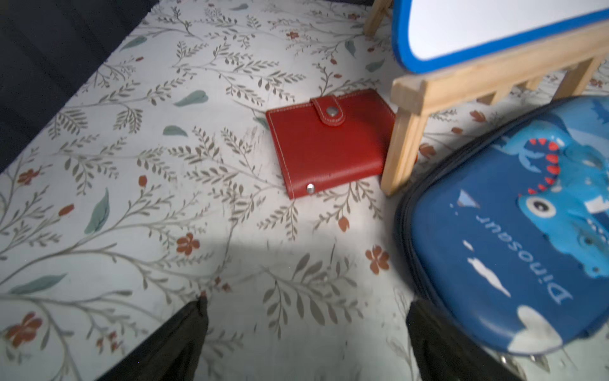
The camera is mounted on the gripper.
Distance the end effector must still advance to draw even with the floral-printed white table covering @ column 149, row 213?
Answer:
6.0 cm along the approach axis.
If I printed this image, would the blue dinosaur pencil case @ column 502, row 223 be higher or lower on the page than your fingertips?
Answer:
The blue dinosaur pencil case @ column 502, row 223 is higher in the image.
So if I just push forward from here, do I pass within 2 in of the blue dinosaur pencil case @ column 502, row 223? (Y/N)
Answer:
N
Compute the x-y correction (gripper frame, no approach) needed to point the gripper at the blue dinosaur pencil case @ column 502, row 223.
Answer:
You'd move 10.5 cm right and 2.2 cm up.
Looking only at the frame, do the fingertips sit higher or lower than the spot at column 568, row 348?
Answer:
The fingertips are higher in the frame.
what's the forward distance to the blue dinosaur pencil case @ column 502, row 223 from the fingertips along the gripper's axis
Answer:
It's 3.1 cm.
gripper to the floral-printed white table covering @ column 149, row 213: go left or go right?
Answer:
Left, as far as I can tell.
